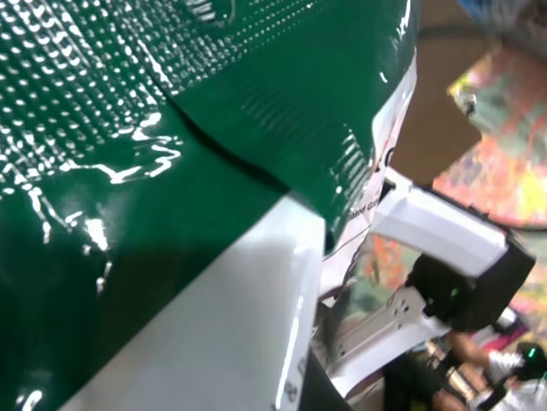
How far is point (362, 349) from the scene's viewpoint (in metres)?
0.476

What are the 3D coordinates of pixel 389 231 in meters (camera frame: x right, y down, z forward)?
(0.109, 0.024, 0.354)

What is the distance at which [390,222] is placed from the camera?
347 mm

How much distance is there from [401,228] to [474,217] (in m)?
0.085

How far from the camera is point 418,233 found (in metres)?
0.359

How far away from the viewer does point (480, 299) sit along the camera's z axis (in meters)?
0.402

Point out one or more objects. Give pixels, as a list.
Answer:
- package (66, 171)

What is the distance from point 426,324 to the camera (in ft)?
1.444

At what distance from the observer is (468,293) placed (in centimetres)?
40.2

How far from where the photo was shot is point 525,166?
2.861 metres

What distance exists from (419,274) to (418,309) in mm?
42

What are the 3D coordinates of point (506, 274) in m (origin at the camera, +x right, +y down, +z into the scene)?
(0.243, 0.072, 0.393)

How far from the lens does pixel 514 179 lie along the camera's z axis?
2880 mm
